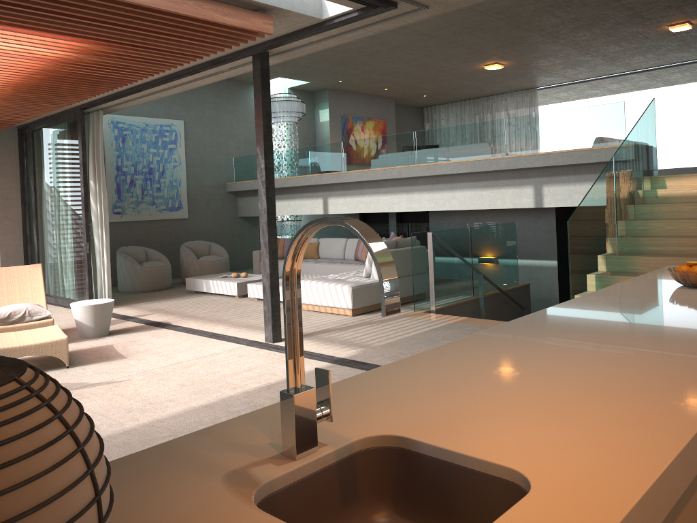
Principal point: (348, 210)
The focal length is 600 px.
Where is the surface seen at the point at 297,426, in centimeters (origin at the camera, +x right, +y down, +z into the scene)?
(-9, 39, 110)

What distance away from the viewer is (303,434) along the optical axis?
1.11 meters

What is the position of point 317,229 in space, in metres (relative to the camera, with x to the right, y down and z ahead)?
(-0.06, 0.03, 1.07)

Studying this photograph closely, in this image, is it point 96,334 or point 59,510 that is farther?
point 96,334

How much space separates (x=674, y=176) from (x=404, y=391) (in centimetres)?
722

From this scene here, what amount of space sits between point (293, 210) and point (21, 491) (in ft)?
38.9

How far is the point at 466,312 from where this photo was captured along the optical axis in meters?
8.14

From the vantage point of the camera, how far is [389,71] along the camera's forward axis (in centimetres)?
1349

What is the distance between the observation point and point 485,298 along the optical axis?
335 inches

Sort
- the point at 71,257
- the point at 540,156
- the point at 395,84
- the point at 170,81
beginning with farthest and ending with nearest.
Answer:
the point at 395,84 > the point at 71,257 > the point at 540,156 > the point at 170,81

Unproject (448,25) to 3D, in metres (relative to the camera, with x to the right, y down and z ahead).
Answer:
(1.68, -3.12, 10.12)

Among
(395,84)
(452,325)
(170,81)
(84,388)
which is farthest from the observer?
(395,84)

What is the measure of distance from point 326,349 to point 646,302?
365 cm

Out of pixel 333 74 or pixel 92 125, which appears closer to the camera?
pixel 92 125

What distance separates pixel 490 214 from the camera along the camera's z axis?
11.1 metres

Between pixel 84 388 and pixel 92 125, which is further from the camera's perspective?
pixel 92 125

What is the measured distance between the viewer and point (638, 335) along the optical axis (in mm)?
1935

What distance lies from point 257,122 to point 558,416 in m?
5.19

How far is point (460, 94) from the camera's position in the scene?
16858 mm

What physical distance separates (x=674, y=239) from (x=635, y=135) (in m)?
1.54

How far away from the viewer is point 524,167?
851 centimetres

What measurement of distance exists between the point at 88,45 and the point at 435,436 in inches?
190

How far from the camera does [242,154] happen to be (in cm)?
1375
